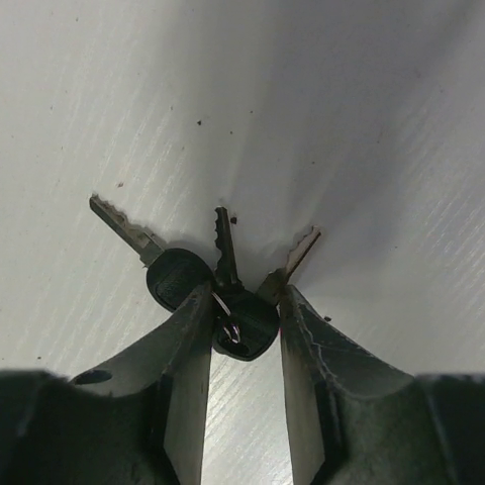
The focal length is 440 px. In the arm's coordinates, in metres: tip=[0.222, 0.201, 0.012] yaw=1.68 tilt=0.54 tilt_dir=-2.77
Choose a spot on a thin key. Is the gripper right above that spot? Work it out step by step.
Thin key: at (278, 278)
Going straight down, the gripper lands at: (247, 289)
Gap right in the picture ≈ 0.010 m
Gap up in the picture ≈ 0.003 m
Picture right, in the arm's axes = (cos(yaw), sin(yaw)) = (cos(1.68), sin(1.68)) = (-0.109, 0.994)
Picture up, in the arm's axes = (-sin(yaw), cos(yaw)) = (-0.994, -0.109)
Move = gap right × picture right + gap up × picture up = 0.010 × (-0.109, 0.994) + 0.003 × (-0.994, -0.109) = (-0.004, 0.010) m
New position = tip + move = (0.222, 0.201) + (-0.004, 0.010) = (0.218, 0.211) m
Length of the move = √((-0.004)² + 0.010²) = 0.011 m
Lined up (within 0.02 m)? 0.011 < 0.02, so yes
